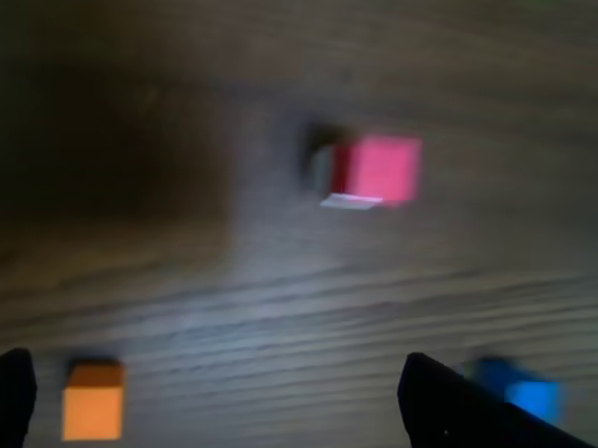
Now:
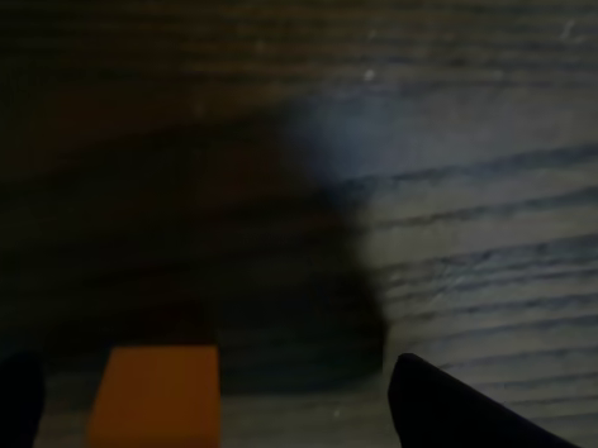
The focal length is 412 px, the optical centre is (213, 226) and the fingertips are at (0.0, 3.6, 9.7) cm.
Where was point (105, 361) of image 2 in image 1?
[73, 367]
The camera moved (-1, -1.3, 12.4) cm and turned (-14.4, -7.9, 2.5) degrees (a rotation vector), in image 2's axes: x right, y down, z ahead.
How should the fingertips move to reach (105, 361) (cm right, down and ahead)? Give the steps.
Match in image 1: (73, 367)
Lens distortion: small
With the camera's turn undone = (73, 367) rotated by (14.4, 7.9, -2.5) degrees = (143, 260)
Shift in y = 260 - 361 = -101 px
Pixels from centre = 260 - 226 = 34 px
Depth = (focal length · move down - pixels from centre · move ahead) / shift = (412 · (-1.3) - 34 · 12.4) / (-101) = (-535.6 - 421.6) / (-101) = -957.2 / (-101) = 9.5 cm
Right of the camera = (x - centre x) · depth / focal length = (105 - 213) · 9.5 / 412 = -2.5 cm
Down from the camera = (y - centre y) · depth / focal length = (361 - 226) · 9.5 / 412 = 3.1 cm
Offset = (right, down, depth) - fingertips = (-2.5, 3.1, 9.5) - (0.0, 3.6, 9.7) = (-2.5, -0.5, -0.2) cm
Between the fingers? maybe
